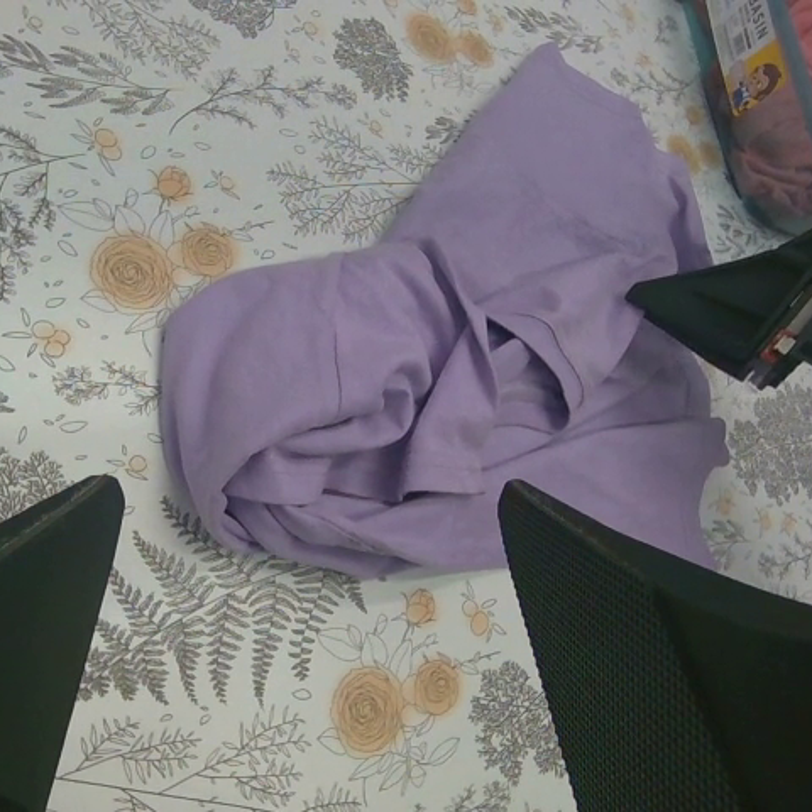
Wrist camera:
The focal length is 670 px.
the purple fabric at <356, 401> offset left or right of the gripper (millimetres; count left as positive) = -20
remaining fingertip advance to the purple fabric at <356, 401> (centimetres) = 10
